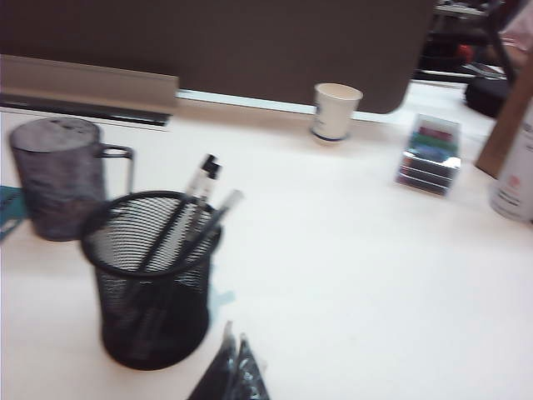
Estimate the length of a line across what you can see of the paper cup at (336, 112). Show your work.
Actual span ≈ 9.7 cm
Edge pixels: (333, 142), (339, 84)
Apparent span = √((339 - 333)² + (142 - 84)²) = 58 px
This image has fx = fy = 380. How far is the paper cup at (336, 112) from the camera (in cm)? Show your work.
Distance = focal length · actual span / apparent span = 380 · 9.7 / 58 = 63.6 cm
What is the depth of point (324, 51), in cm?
66.6
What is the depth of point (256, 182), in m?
0.505
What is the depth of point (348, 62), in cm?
67.6
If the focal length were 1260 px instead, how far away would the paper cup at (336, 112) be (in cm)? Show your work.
Distance = focal length · actual span / apparent span = 1260 · 9.7 / 58 = 210.7 cm
